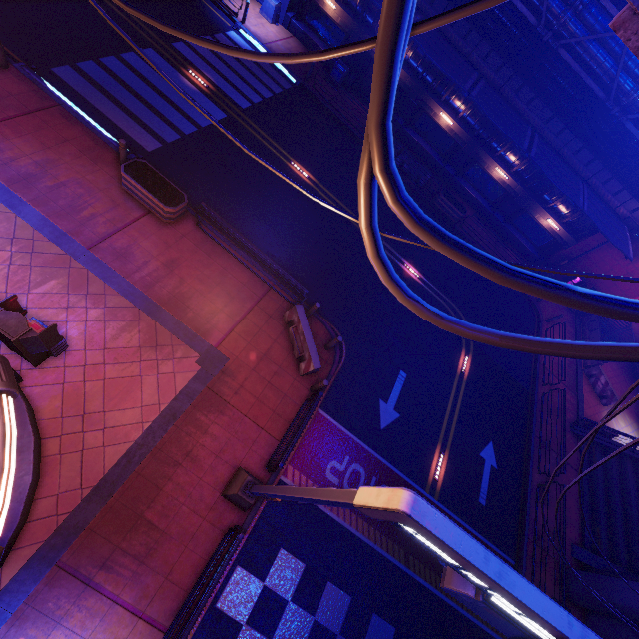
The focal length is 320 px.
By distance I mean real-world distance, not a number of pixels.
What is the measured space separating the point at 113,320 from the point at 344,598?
1085 centimetres

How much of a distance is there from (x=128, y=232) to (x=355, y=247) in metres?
9.96

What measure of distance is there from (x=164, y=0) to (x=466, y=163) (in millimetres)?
20351

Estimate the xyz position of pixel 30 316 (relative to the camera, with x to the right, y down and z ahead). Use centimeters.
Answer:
(-784, -9, 866)

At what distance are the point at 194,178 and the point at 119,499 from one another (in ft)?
38.3

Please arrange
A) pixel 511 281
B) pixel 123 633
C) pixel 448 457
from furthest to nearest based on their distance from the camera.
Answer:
1. pixel 448 457
2. pixel 123 633
3. pixel 511 281

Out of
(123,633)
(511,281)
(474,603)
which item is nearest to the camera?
(511,281)

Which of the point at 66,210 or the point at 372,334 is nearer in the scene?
the point at 66,210

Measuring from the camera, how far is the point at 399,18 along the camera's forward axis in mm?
2166

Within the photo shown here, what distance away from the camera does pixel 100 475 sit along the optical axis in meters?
8.01

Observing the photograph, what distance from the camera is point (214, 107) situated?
15562 mm

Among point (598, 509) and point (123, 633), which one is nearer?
point (123, 633)

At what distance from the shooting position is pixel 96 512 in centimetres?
769

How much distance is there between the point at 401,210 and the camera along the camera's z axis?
3057mm

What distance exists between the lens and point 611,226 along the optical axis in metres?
18.0

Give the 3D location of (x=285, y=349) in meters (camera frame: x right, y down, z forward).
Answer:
(-1.27, 1.13, 11.81)

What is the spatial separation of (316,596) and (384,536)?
9.59 ft

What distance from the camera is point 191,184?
516 inches

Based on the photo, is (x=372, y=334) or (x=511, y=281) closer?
(x=511, y=281)

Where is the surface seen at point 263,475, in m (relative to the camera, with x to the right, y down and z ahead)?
(-1.72, 4.76, 9.74)

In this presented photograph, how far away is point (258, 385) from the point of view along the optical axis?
10797 millimetres

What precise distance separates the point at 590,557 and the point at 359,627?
471 inches

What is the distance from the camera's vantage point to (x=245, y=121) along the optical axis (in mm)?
16188
